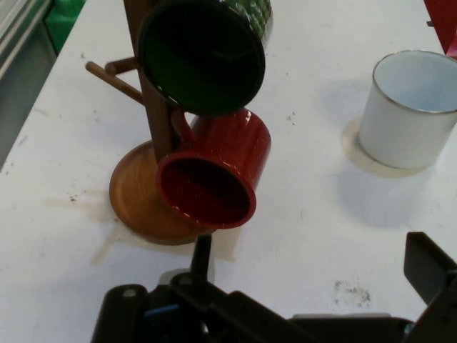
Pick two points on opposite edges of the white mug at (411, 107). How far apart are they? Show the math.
Actual size ≈ 13.6 cm
Edge pixels: (398, 167), (425, 51)
Size in the image = √((425 − 398)² + (167 − 51)²) = 119 px
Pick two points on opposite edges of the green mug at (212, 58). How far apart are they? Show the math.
Actual size ≈ 9.0 cm
Edge pixels: (138, 58), (264, 58)
Size in the image = 264 − 138 = 126 px
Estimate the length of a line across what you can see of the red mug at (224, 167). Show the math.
Actual size ≈ 8.6 cm
Edge pixels: (169, 154), (260, 176)
Size in the image = √((260 − 169)² + (176 − 154)²) = 94 px
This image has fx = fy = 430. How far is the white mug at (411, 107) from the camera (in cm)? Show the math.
Depth = focal length × actual size / size in the image = 430 × 13.6 / 119 = 49.1 cm
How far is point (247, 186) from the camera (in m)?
0.37
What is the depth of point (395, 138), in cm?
48.6
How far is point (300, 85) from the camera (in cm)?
62.6
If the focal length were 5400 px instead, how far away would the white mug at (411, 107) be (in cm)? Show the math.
Depth = focal length × actual size / size in the image = 5400 × 13.6 / 119 = 617.1 cm
